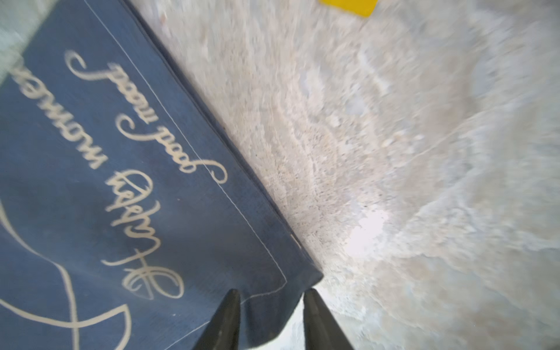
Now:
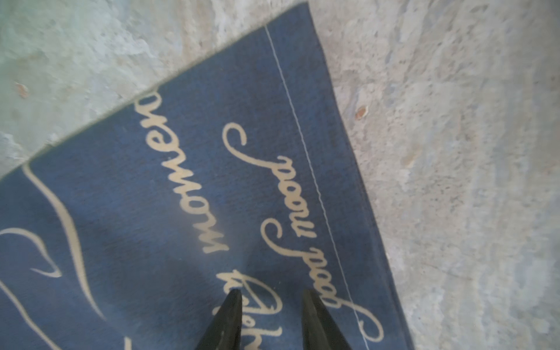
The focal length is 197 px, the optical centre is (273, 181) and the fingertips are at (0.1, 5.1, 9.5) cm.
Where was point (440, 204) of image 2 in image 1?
[234, 61]
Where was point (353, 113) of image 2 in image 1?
[158, 22]
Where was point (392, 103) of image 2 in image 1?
[179, 4]
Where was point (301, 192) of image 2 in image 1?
[137, 88]
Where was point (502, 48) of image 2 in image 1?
out of view
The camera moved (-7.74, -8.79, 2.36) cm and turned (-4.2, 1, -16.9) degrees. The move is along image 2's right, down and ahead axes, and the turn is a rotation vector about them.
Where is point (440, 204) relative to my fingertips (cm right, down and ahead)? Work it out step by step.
Match in image 1: (234, 61)
Lens distortion: small
Corrected for the turn = (234, 61) rotated by (4.2, -1, 16.9) degrees = (269, 33)
Disparity in x = 269 - 440 = -171 px
Pixels from centre = 269 - 273 = -4 px
Depth = (focal length * move right - pixels from centre * move ahead) / disparity = (197 * (-7.74) - (-4) * 2.36) / (-171) = (-1524.78 - (-9.44)) / (-171) = -1515.34 / (-171) = 8.9 cm
Right of the camera = (x - centre x) * depth / focal length = (440 - 273) * 8.9 / 197 = 7.5 cm
Down from the camera = (y - centre y) * depth / focal length = (204 - 181) * 8.9 / 197 = 1.0 cm
From the fingertips = (right, down, depth) - fingertips = (7.5, 1.0, 8.9) - (0.1, 5.1, 9.5) = (7.4, -4.1, -0.6) cm
Between the fingers? no
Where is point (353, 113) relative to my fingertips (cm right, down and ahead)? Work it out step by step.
Match in image 1: (158, 22)
Lens distortion: small
Corrected for the turn = (158, 22) rotated by (4.2, -1, 16.9) degrees = (203, -35)
Disparity in x = 203 - 353 = -150 px
Pixels from centre = 203 - 273 = -70 px
Depth = (focal length * move right - pixels from centre * move ahead) / disparity = (197 * (-7.74) - (-70) * 2.36) / (-150) = (-1524.78 - (-165.2)) / (-150) = -1359.58 / (-150) = 9.1 cm
Right of the camera ≈ 3.7 cm
Down from the camera ≈ -2.9 cm
From the fingertips = (right, down, depth) - fingertips = (3.7, -2.9, 9.1) - (0.1, 5.1, 9.5) = (3.6, -8.0, -0.4) cm
Between the fingers? no
